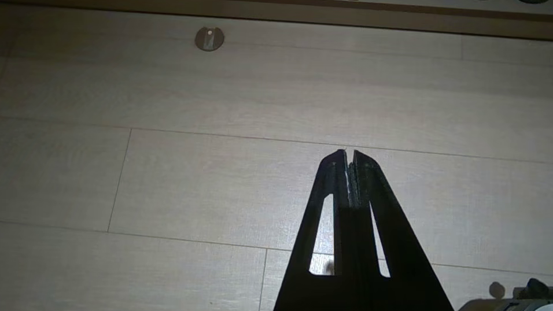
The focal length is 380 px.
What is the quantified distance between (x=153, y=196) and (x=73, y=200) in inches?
5.91

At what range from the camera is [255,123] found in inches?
28.27

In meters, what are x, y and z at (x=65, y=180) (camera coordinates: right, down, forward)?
(-0.389, 0.048, 0.735)

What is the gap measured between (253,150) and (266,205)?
10.8cm

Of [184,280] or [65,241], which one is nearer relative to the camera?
[184,280]

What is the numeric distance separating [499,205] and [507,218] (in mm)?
25

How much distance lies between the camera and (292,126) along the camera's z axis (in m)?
0.707

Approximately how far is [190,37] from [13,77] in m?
0.363

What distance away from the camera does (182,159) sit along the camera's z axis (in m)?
0.715

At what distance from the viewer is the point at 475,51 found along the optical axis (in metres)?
0.706

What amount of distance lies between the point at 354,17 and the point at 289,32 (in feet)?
0.432

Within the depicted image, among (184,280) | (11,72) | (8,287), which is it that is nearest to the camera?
(184,280)

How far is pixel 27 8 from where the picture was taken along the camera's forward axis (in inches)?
33.74

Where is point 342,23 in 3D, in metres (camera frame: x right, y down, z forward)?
(0.132, -0.261, 0.754)

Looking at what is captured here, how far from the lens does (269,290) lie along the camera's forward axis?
61.9 cm

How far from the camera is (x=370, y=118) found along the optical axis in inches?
27.25

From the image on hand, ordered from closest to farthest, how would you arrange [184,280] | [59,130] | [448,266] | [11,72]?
1. [448,266]
2. [184,280]
3. [59,130]
4. [11,72]

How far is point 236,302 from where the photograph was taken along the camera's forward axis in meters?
0.620

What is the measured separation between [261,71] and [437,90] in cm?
33.9

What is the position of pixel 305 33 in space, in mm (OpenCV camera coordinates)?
(59, -243, 764)

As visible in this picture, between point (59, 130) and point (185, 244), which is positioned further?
point (59, 130)

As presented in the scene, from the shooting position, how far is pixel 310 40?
29.85 inches

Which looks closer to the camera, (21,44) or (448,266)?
(448,266)
